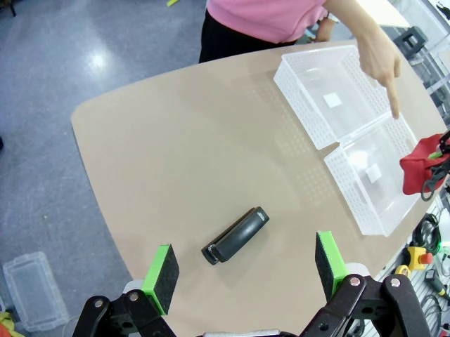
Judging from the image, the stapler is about 12.2 centimetres long.
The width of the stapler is 3.6 centimetres.
